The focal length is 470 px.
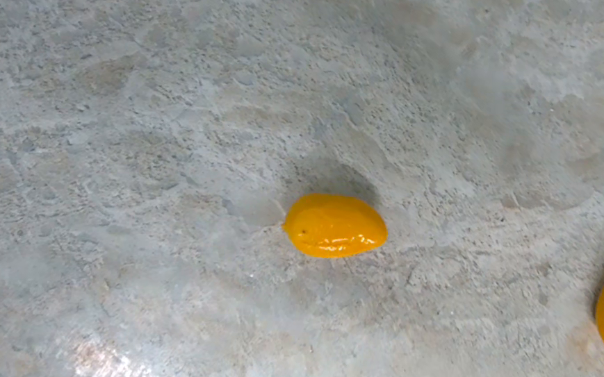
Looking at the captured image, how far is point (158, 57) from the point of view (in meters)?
0.204

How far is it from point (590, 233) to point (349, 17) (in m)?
0.149

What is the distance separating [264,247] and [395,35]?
10.2cm

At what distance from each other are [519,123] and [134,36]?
16.6 centimetres

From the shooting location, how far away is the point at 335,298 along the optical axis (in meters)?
0.206

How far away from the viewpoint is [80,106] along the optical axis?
0.205 meters

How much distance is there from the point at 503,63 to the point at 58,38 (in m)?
0.181

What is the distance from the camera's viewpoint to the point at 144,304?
0.680 ft

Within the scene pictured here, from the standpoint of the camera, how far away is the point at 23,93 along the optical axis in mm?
206

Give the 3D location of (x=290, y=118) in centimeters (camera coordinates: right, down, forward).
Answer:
(-0.3, -2.8, 20.4)

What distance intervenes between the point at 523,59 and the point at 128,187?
0.574 feet

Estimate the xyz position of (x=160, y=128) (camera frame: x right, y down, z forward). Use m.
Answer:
(-0.052, -0.023, 0.205)

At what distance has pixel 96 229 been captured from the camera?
207mm

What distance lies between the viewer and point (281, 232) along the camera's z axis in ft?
0.674

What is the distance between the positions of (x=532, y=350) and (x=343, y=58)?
152mm

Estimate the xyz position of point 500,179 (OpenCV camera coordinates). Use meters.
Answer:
(0.091, -0.003, 0.202)

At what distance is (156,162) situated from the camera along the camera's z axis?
0.205 meters

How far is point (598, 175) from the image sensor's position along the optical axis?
20.1 centimetres
